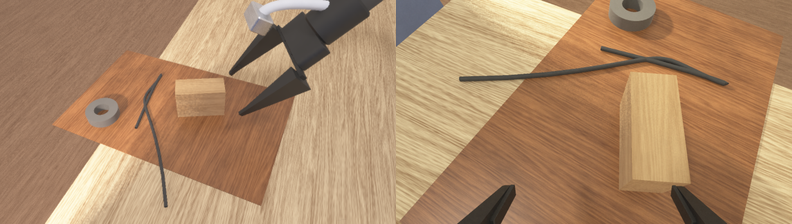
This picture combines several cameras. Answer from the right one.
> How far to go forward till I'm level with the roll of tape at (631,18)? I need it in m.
I'd say 0.217 m.
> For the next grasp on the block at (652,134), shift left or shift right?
Hmm, right.
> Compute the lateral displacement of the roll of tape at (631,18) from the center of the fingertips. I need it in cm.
5.2 cm to the right.
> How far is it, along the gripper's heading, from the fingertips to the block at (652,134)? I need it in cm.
5.2 cm more.
